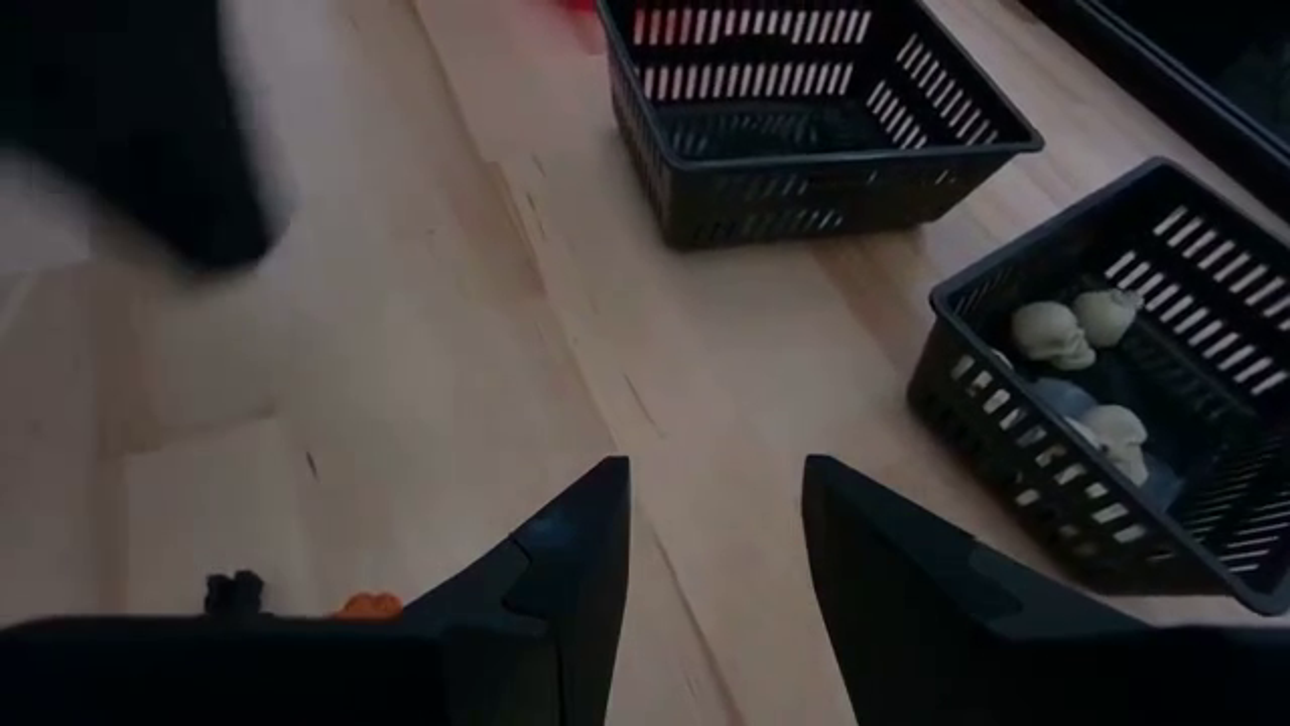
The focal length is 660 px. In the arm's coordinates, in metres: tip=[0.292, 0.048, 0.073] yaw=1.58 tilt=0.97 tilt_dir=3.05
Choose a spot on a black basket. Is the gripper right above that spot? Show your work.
Black basket: at (1153, 238)
Spot straight below the gripper: (641, 610)
Error right in the image ≈ 0.203 m
Error up in the image ≈ 0.146 m
Image right, in the arm's axes = (cos(yaw), sin(yaw)) = (cos(1.58), sin(1.58)) = (-0.009, 1.000)
Image up, in the arm's axes = (-sin(yaw), cos(yaw)) = (-1.000, -0.009)
Move = error right * image right + error up * image up = 0.203 * (-0.009, 1.000) + 0.146 * (-1.000, -0.009) = (-0.148, 0.202) m
Goal = tip + move = (0.292, 0.048) + (-0.148, 0.202) = (0.144, 0.250) m
Length of the move = sqrt((-0.148)^2 + 0.202^2) = 0.250 m
Lined up (within 0.02 m)? 0.250 >= 0.02, so no
